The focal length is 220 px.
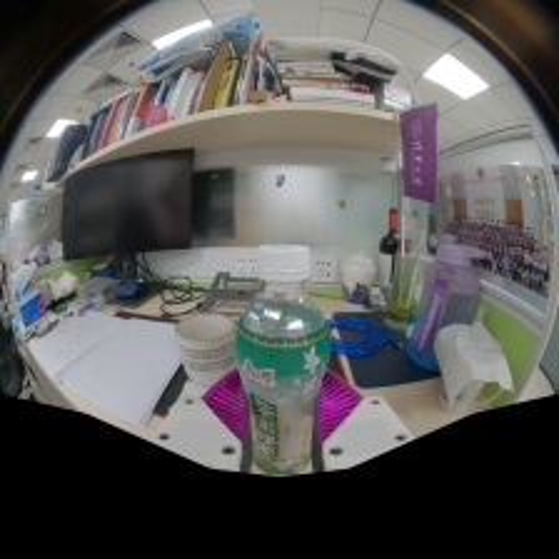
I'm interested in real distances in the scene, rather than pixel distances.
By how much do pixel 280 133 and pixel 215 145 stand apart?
20.9 centimetres

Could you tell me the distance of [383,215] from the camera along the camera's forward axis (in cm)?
63.3

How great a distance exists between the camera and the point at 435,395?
0.229m

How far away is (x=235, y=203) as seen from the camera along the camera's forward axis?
0.657 meters

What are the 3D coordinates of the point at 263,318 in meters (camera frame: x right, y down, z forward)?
(-0.008, 0.019, 0.104)

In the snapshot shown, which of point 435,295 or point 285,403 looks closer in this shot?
point 285,403

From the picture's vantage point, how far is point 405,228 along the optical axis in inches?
17.58

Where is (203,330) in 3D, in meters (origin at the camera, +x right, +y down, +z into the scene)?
(-0.123, 0.083, 0.330)

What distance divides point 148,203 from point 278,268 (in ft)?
2.122

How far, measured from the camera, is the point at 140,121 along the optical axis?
440 mm

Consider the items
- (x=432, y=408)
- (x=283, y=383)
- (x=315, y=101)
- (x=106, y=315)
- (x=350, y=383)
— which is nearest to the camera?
(x=283, y=383)

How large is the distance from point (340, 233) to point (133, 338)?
63.7 cm

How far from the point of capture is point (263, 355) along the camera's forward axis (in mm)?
98

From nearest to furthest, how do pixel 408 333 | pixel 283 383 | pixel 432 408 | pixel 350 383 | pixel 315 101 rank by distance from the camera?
pixel 283 383
pixel 432 408
pixel 350 383
pixel 315 101
pixel 408 333

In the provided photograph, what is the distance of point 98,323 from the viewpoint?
1.338ft

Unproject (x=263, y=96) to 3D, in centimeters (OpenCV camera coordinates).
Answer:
(-3.4, -36.8, 32.1)

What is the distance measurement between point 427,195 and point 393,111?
0.874ft

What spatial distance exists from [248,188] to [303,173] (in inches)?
7.00

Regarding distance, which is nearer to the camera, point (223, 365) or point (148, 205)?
point (223, 365)

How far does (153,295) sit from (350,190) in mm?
724

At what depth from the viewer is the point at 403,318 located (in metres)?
0.442

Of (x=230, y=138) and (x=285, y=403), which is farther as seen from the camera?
(x=230, y=138)

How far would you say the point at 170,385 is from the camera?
10.63 inches
